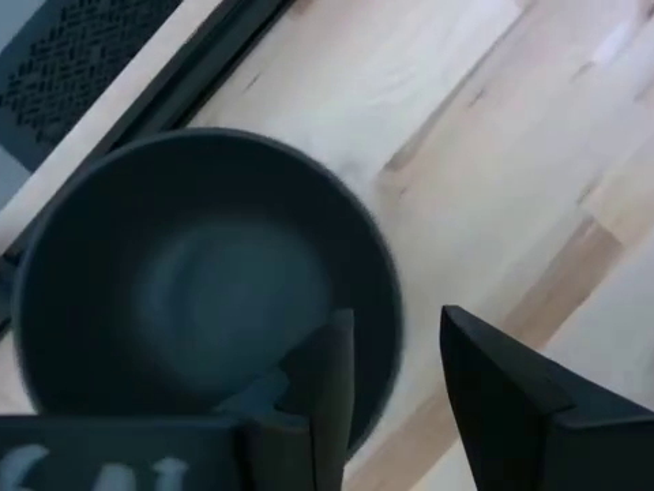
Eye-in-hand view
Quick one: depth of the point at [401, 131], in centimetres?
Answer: It's roughly 23.7 cm from the lens.
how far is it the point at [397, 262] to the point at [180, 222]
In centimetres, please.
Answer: The distance is about 11.4 cm.
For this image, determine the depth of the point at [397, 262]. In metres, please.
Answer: About 0.238 m.
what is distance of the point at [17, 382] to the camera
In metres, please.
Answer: Its depth is about 0.253 m.
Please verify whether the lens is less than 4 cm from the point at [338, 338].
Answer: no
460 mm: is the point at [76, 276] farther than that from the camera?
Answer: no
